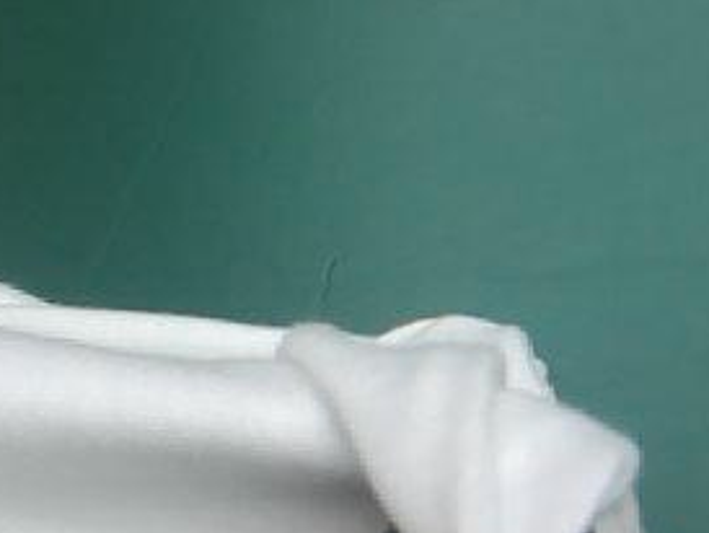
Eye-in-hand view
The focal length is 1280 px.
Question: The point at 6,278 is how far from the camera? Measure in centimeters.
Answer: Looks like 25.2 cm.

Question: Along the viewing direction, how far away is the point at 490,16? Measure in centimeters.
Answer: Maybe 25.0 cm.

Question: In this image, is the point at 283,195 over 40 cm away from the camera?
Answer: no

